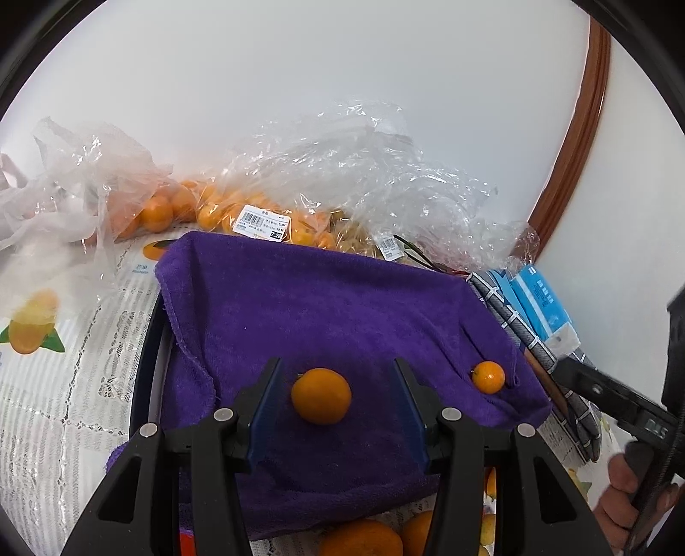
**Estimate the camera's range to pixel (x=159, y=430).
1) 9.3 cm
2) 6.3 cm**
2) 6.3 cm

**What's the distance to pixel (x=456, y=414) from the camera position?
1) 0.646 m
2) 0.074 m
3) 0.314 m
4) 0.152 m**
2) 0.074 m

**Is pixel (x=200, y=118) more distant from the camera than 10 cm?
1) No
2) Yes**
2) Yes

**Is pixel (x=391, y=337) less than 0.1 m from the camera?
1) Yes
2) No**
2) No

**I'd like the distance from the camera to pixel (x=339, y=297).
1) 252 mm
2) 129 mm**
1) 252 mm

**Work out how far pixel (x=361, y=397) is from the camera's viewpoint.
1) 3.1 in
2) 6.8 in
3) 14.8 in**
2) 6.8 in

